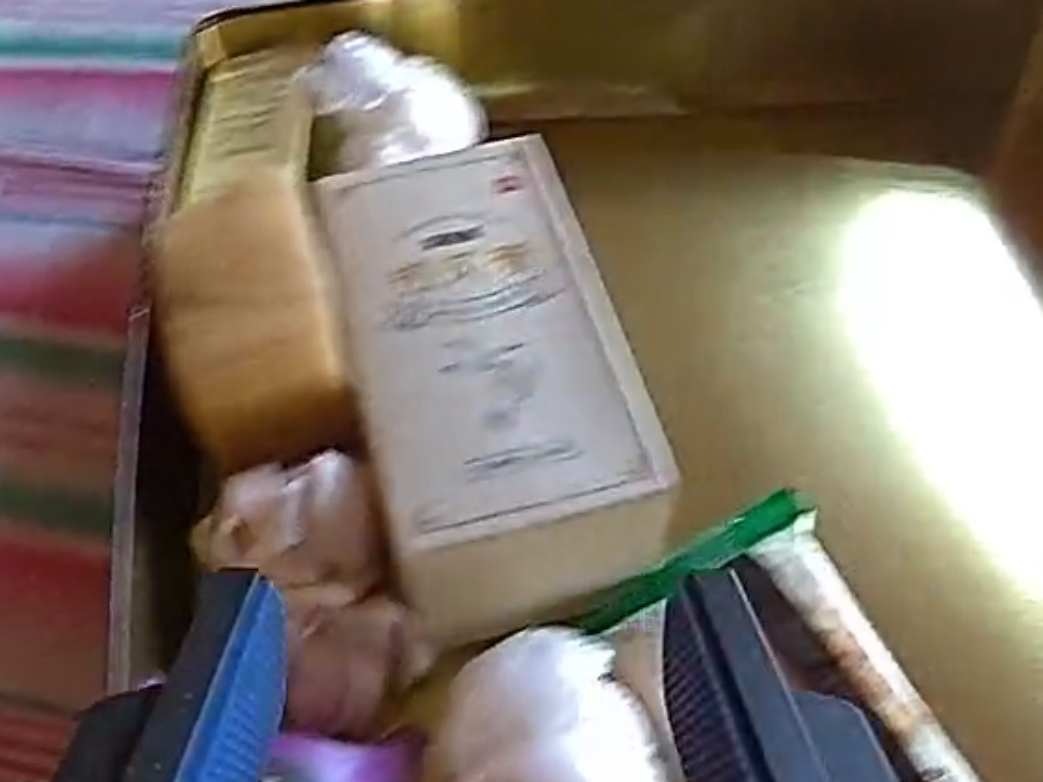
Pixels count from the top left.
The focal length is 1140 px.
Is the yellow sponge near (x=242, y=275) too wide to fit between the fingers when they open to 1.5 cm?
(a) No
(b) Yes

b

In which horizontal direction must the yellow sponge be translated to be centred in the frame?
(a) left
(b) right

b

